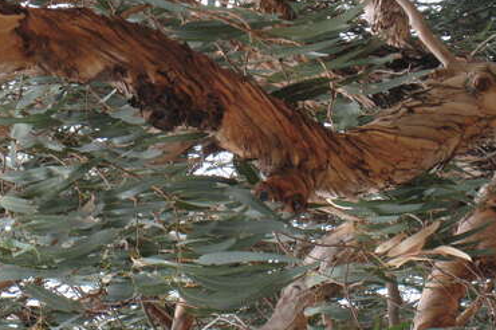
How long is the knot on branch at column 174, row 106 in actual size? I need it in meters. Roughly 0.185 m at its longest.
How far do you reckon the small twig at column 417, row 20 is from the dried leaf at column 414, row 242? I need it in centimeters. Approximately 82.1 cm.
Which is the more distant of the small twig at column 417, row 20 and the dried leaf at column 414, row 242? Looks like the small twig.
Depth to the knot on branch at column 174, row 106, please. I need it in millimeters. Maybe 2674 mm.
